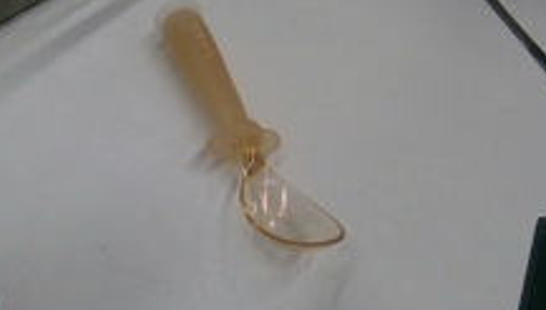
From the camera's viewpoint, the farther of the point at 182,94 and the point at 106,182 is the point at 182,94.
From the camera's viewpoint, the farther of the point at 207,157 and the point at 66,308 is the point at 207,157.
From the camera's viewpoint, the farther of the point at 413,296 and the point at 534,218 is the point at 534,218.
Along the camera's viewing axis, the point at 240,91 is 22.5 centimetres out.
